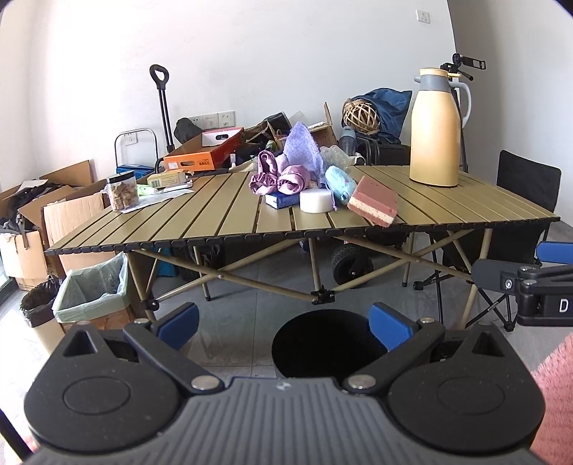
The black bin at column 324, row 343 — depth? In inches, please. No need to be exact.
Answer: Around 23 inches
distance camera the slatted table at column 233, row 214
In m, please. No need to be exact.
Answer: Around 0.49 metres
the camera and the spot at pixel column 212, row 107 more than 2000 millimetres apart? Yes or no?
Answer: No
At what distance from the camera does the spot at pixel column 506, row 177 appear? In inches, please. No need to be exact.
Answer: Around 29 inches
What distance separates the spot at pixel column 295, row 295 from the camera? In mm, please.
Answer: Around 535 millimetres
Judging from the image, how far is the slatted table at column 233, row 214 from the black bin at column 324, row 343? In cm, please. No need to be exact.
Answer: Around 36 centimetres
